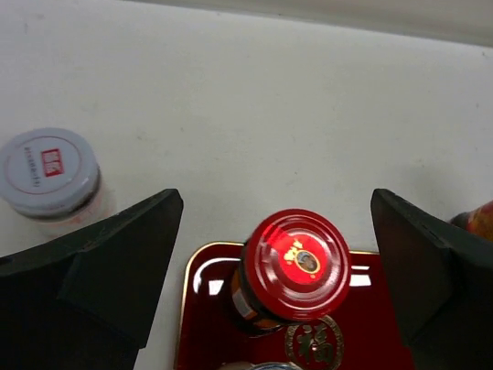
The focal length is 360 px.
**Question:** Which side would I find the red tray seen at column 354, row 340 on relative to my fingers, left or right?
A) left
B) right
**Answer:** B

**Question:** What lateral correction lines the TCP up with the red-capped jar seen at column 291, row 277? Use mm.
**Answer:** right by 8 mm

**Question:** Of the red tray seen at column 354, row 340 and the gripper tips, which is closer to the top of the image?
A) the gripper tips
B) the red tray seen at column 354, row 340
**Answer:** A

